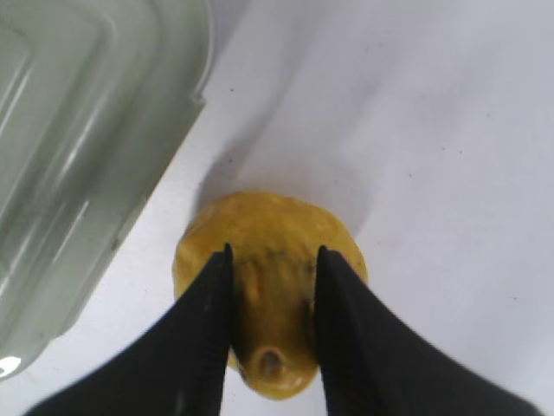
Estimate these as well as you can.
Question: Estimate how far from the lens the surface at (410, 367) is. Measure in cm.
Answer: 7

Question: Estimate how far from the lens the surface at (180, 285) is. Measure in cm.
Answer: 15

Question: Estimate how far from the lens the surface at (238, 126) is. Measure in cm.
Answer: 18

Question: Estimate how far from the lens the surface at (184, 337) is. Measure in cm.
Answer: 8

